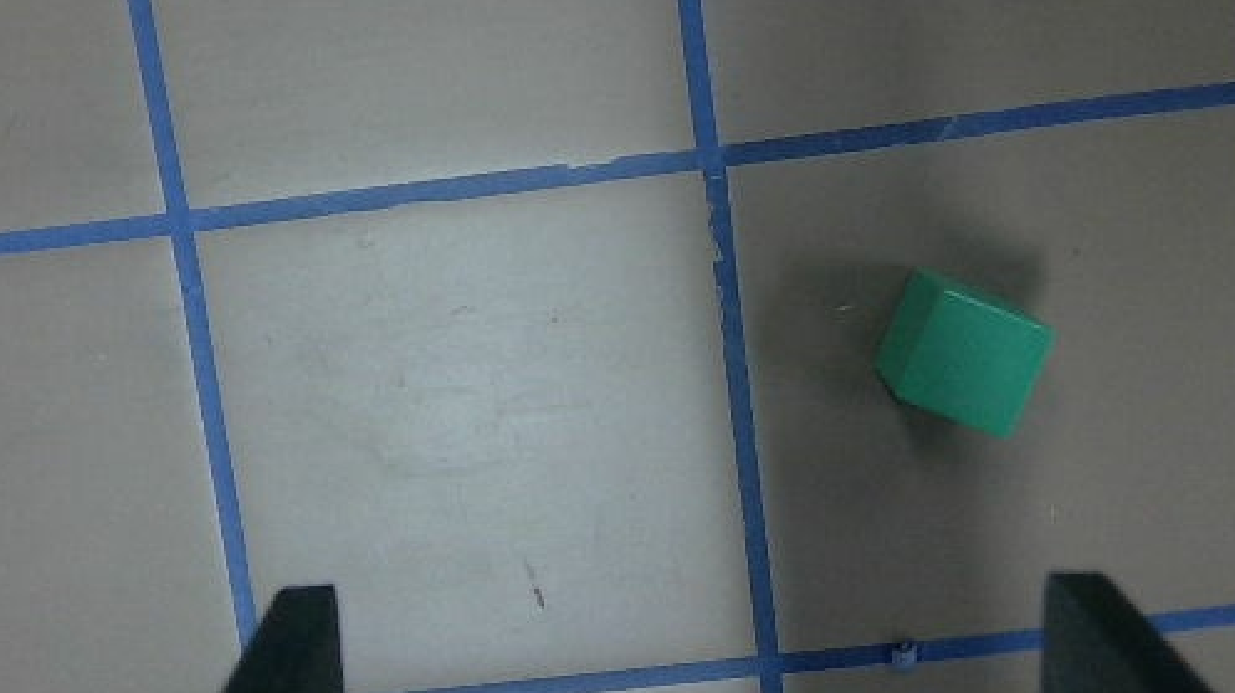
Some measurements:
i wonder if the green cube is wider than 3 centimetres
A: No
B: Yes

B

